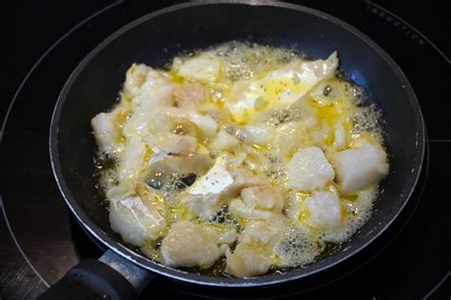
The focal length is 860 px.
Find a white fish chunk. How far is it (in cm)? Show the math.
Pixel: (190, 246)
Edges: (161, 246), (218, 247)
Size in pixels = √((218 − 161)² + (247 − 246)²) = 57 px
True size ≈ 3.5 cm
Distance = focal length × true size ÷ size in pixels = 860 × 3.5 ÷ 57 = 52.8 cm
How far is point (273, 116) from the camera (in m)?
0.604
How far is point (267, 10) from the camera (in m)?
0.640
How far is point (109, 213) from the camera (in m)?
0.559
